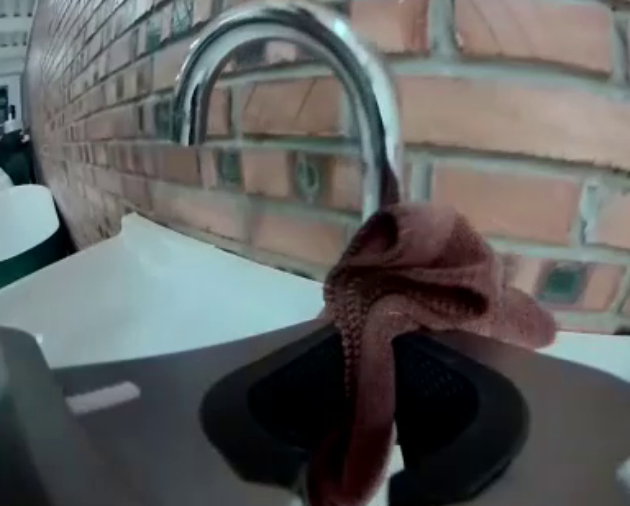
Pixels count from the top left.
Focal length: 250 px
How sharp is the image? Somewhat soft and blurry.
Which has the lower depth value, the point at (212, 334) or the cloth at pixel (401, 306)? The cloth at pixel (401, 306)
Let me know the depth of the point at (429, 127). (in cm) 14.1 centimeters
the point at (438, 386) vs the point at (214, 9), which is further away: The point at (214, 9)
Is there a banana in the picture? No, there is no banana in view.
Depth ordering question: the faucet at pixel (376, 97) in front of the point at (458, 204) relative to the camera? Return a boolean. True
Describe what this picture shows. A reddish cloth is draped at the base of a curved chrome faucet in front of a brick-patterned wall, with dark gripper parts in the foreground.
